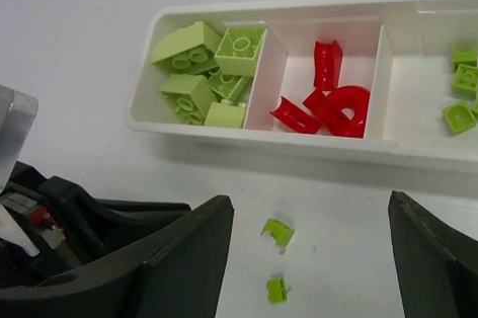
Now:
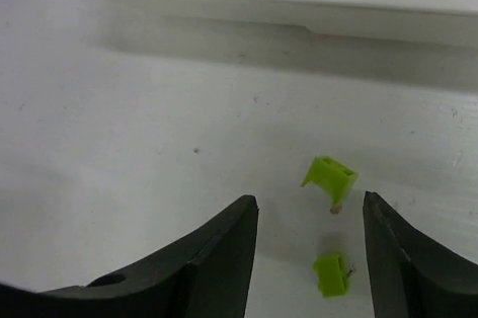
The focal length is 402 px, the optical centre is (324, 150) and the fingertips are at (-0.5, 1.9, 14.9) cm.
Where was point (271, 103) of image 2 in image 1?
[251, 191]
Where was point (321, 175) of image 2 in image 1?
[272, 229]
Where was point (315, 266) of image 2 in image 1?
[267, 285]
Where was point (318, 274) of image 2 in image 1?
[268, 290]
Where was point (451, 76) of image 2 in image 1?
[344, 176]
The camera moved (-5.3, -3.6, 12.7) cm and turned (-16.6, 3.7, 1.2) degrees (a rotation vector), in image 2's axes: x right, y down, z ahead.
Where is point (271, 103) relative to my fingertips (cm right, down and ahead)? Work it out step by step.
Match in image 1: (251, 191)
Lens distortion: small
Without the rotation = (251, 191) rotated by (16.6, -3.7, -1.2) degrees = (222, 75)
Disparity in x = 222 - 271 = -49 px
Pixels from centre = 222 - 324 = -102 px
Depth = (focal length × move right - pixels from centre × move ahead) / disparity = (402 × (-5.3) - (-102) × 12.7) / (-49) = (-2130.6 - (-1295.4)) / (-49) = -835.2 / (-49) = 17.0 cm
Right of the camera = (x - centre x) × depth / focal length = (271 - 324) × 17.0 / 402 = -2.2 cm
Down from the camera = (y - centre y) × depth / focal length = (103 - 150) × 17.0 / 402 = -2.0 cm
From the fingertips = (right, down, depth) - fingertips = (-2.2, -2.0, 17.0) - (-0.5, 1.9, 14.9) = (-1.7, -3.9, 2.1) cm
Between the fingers? no
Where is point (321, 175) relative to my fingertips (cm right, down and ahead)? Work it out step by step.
Match in image 1: (272, 229)
Lens distortion: small
Without the rotation = (272, 229) rotated by (16.6, -3.7, -1.2) degrees = (247, 113)
Disparity in x = 247 - 321 = -74 px
Pixels from centre = 247 - 324 = -77 px
Depth = (focal length × move right - pixels from centre × move ahead) / disparity = (402 × (-5.3) - (-77) × 12.7) / (-74) = (-2130.6 - (-977.9)) / (-74) = -1152.7 / (-74) = 15.6 cm
Right of the camera = (x - centre x) × depth / focal length = (321 - 324) × 15.6 / 402 = -0.1 cm
Down from the camera = (y - centre y) × depth / focal length = (175 - 150) × 15.6 / 402 = 1.0 cm
From the fingertips = (right, down, depth) - fingertips = (-0.1, 1.0, 15.6) - (-0.5, 1.9, 14.9) = (0.4, -0.9, 0.7) cm
Between the fingers? maybe
